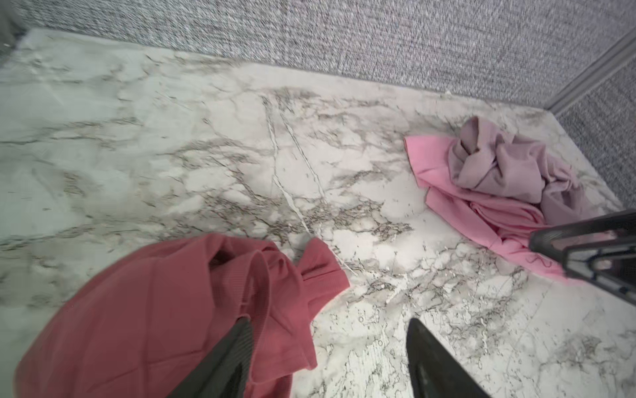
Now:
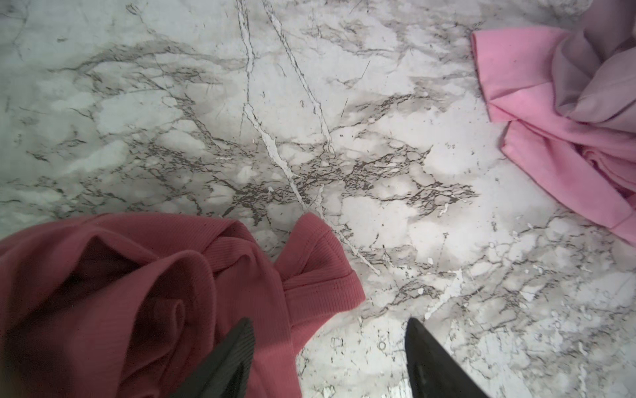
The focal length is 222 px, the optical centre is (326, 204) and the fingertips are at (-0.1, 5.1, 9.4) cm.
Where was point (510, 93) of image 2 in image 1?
[427, 171]
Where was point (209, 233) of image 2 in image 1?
[259, 247]
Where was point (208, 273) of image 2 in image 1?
[265, 265]
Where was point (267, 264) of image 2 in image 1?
[292, 266]
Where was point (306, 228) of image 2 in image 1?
[314, 246]
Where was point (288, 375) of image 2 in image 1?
[307, 333]
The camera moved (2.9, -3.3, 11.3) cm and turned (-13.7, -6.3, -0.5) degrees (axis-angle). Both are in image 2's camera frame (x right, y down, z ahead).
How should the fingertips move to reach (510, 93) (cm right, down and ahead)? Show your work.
Match in image 1: (427, 171)
Lens distortion: small
Corrected for the turn = (427, 171) rotated by (13.7, 6.3, 0.5) degrees = (467, 111)
Shift in x = 467 - 510 = -43 px
Pixels from centre = 467 - 326 = 141 px
Depth = (focal length * move right - pixels from centre * move ahead) / shift = (222 * 2.9 - 141 * 11.3) / (-43) = (643.8 - 1593.3) / (-43) = -949.5 / (-43) = 22.1 cm
Right of the camera ≈ 18.3 cm
Down from the camera ≈ -10.3 cm
From the fingertips = (right, down, depth) - fingertips = (18.3, -10.3, 22.1) - (-0.1, 5.1, 9.4) = (18.4, -15.4, 12.7) cm
Is that point where the fingertips would close? no
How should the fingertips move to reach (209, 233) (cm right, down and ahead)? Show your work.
Match in image 1: (259, 247)
Lens distortion: small
Corrected for the turn = (259, 247) rotated by (13.7, 6.3, 0.5) degrees = (286, 192)
Shift in x = 286 - 209 = 77 px
Pixels from centre = 286 - 326 = -40 px
Depth = (focal length * move right - pixels from centre * move ahead) / shift = (222 * 2.9 - (-40) * 11.3) / 77 = (643.8 - (-452)) / 77 = 1095.8 / 77 = 14.2 cm
Right of the camera = (x - centre x) * depth / focal length = (209 - 326) * 14.2 / 222 = -7.5 cm
Down from the camera = (y - centre y) * depth / focal length = (233 - 204) * 14.2 / 222 = 1.9 cm
From the fingertips = (right, down, depth) - fingertips = (-7.5, 1.9, 14.2) - (-0.1, 5.1, 9.4) = (-7.4, -3.2, 4.8) cm
Is that point where the fingertips would close? no
